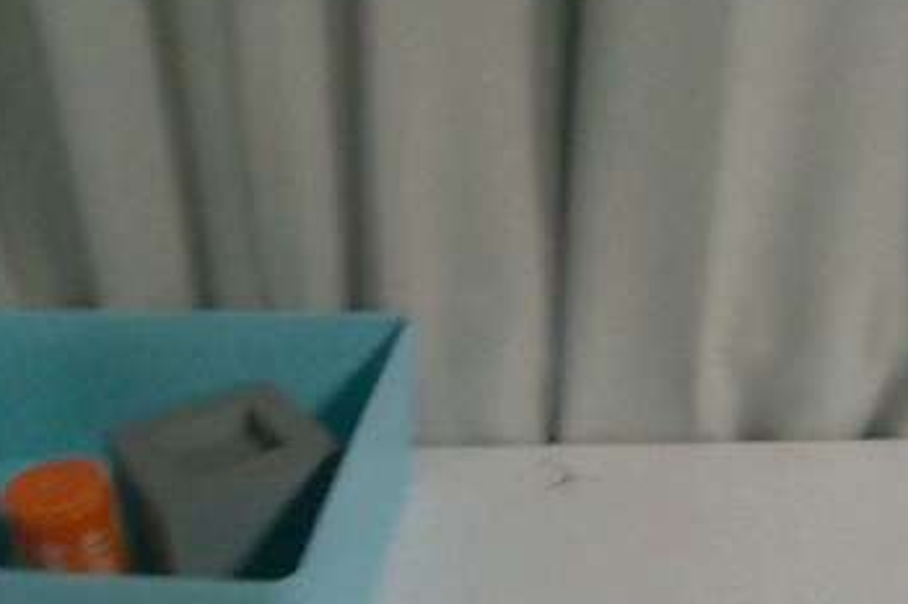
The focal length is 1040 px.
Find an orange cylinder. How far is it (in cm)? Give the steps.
Position in the image: (58, 504)
Edges: (14, 531), (115, 509)
Apparent size = √((115 - 14)² + (531 - 509)²) = 103 px
Real size ≈ 4.2 cm
Distance = focal length × real size / apparent size = 1040 × 4.2 / 103 = 42.4 cm
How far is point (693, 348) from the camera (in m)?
0.58
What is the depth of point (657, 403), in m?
0.61
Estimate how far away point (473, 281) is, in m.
0.57
